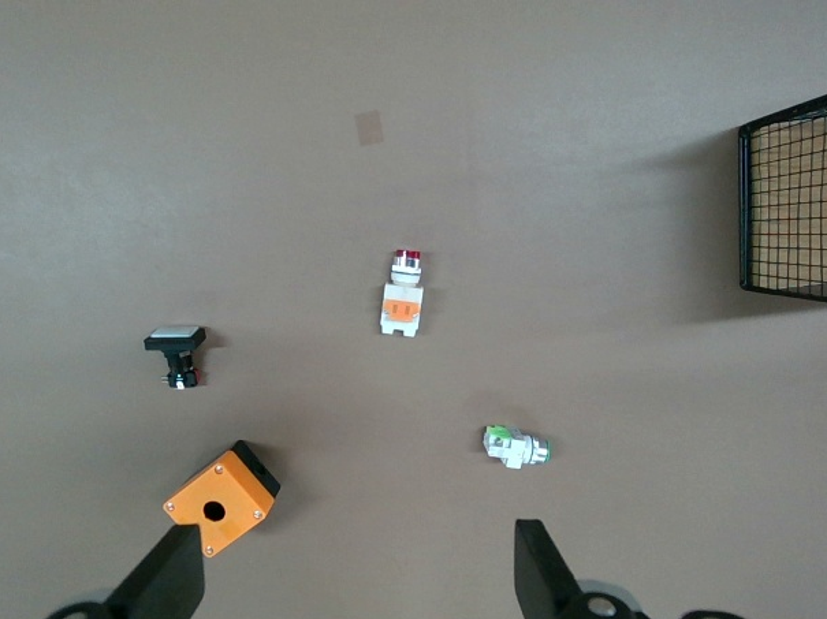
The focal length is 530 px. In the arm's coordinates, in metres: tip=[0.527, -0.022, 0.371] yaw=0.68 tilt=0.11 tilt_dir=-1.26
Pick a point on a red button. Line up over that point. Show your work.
Red button: pixel (403, 294)
Spot straight below the gripper: (398, 329)
Error right in the picture ≈ 0.006 m
Error up in the picture ≈ 0.033 m
Picture right, in the arm's axes = (cos(yaw), sin(yaw)) = (cos(0.68), sin(0.68)) = (0.778, 0.629)
Picture up, in the arm's axes = (-sin(yaw), cos(yaw)) = (-0.629, 0.778)
Move = error right * picture right + error up * picture up = 0.006 * (0.778, 0.629) + 0.033 * (-0.629, 0.778) = (-0.016, 0.029) m
Goal = tip + move = (0.527, -0.022) + (-0.016, 0.029) = (0.511, 0.007) m
Length of the move = sqrt((-0.016)^2 + 0.029^2) = 0.033 m
Already lined up (within 0.02 m)? 0.033 >= 0.02, so no
